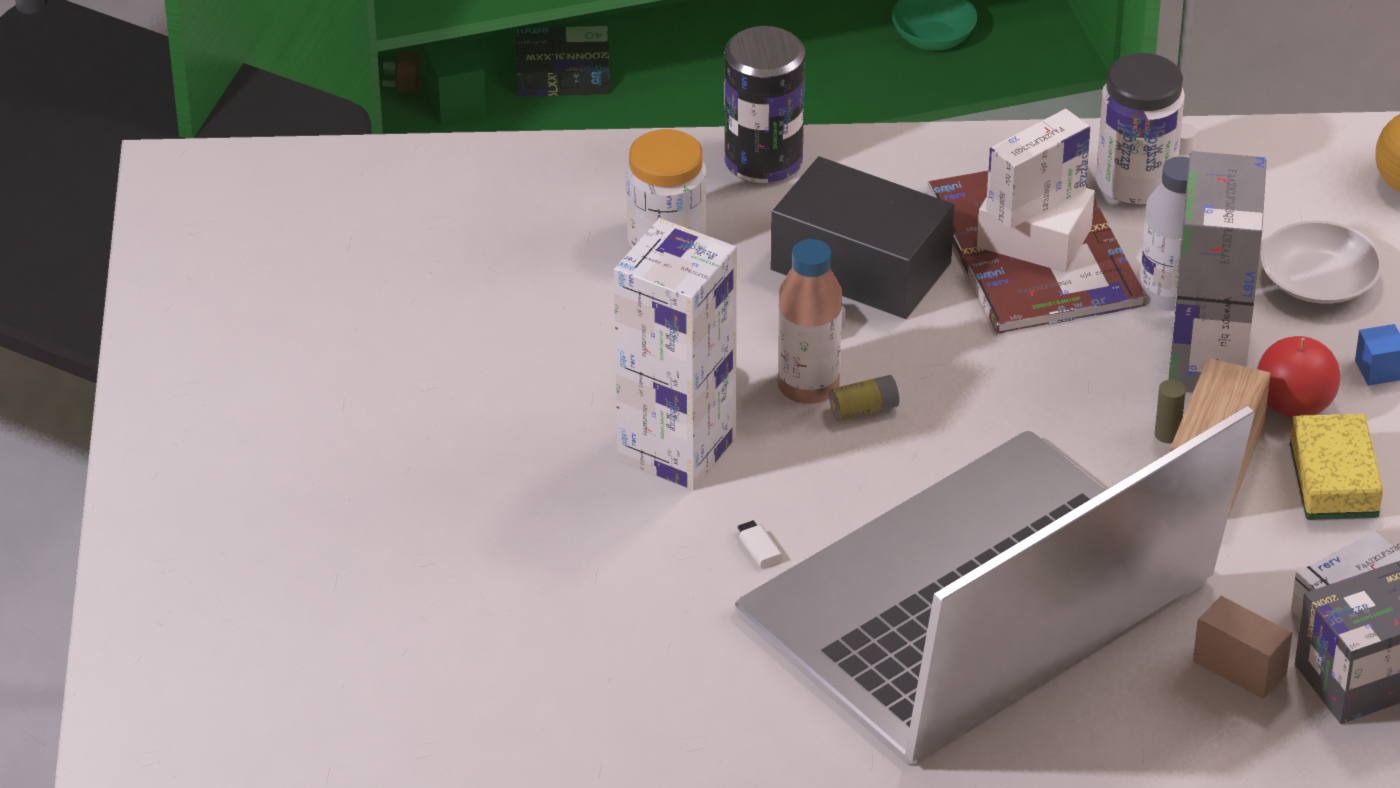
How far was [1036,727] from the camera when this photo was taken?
3096 millimetres

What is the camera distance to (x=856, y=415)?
10.926 ft

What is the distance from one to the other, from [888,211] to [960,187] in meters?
0.125

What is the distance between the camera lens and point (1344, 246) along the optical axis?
3.474 metres

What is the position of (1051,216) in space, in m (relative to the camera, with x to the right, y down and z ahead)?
(0.285, -0.144, 3.436)

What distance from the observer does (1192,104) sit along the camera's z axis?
484.6 centimetres

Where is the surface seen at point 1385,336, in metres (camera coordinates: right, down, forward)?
(0.543, -0.046, 3.359)

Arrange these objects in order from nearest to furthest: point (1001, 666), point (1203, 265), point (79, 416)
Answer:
point (1001, 666) < point (1203, 265) < point (79, 416)

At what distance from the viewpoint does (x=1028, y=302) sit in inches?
134.73

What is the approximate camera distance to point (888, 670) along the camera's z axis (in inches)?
122.85

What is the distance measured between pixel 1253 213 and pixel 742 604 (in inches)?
19.62

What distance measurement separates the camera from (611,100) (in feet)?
15.846

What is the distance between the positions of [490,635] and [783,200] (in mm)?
486

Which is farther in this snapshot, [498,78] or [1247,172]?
[498,78]

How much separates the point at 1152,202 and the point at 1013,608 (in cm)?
50.3

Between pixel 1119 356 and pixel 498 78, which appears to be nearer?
pixel 1119 356

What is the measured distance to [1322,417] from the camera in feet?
10.808

